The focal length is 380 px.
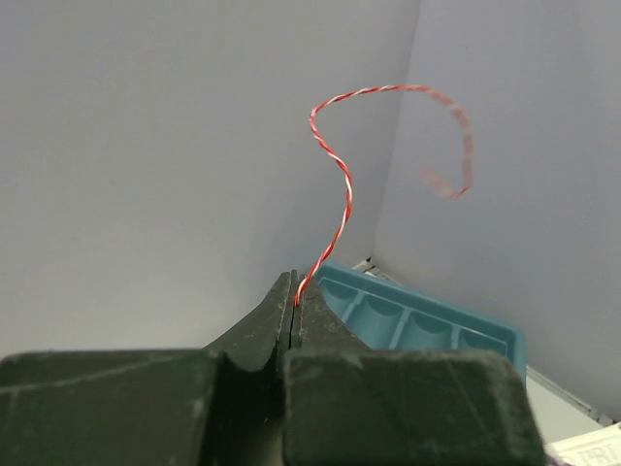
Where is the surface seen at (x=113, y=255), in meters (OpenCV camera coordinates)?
(-0.317, 0.027, 0.596)

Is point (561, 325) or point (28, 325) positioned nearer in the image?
point (28, 325)

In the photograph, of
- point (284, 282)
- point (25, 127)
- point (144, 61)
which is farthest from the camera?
point (144, 61)

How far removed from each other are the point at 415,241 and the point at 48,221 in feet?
2.788

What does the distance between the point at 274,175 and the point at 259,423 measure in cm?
71.5

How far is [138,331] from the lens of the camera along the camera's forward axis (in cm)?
70.4

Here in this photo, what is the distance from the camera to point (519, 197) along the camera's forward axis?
0.814 m

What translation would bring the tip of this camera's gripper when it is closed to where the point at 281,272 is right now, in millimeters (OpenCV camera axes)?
(-71, 66, 775)

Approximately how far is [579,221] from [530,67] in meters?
0.315

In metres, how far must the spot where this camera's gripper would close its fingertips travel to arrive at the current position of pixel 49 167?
0.476

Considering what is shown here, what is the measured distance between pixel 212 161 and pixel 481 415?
65.3 cm

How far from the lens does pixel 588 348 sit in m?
0.813

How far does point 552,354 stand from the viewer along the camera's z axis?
87.6 centimetres

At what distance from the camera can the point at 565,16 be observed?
2.144 feet

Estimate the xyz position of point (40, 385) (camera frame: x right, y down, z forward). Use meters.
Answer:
(-0.023, 0.013, 0.032)

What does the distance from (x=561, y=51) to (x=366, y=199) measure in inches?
20.47

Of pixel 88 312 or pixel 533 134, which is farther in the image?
pixel 533 134

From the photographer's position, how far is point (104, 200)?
1.789 feet

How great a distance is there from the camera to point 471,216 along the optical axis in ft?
2.989

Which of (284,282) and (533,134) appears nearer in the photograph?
(284,282)

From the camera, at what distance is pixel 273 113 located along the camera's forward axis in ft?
2.227

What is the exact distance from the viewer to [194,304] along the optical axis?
2.530 feet

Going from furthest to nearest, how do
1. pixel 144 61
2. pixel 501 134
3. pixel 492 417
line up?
pixel 501 134 → pixel 144 61 → pixel 492 417

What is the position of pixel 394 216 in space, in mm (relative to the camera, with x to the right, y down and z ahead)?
(232, -61, 1088)

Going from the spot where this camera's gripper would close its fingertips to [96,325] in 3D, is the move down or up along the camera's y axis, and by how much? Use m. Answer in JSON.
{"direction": "down", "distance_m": 0.131}

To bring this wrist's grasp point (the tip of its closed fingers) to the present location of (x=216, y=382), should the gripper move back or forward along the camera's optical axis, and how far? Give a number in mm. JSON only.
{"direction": "back", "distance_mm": 110}

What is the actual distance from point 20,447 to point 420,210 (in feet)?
3.389
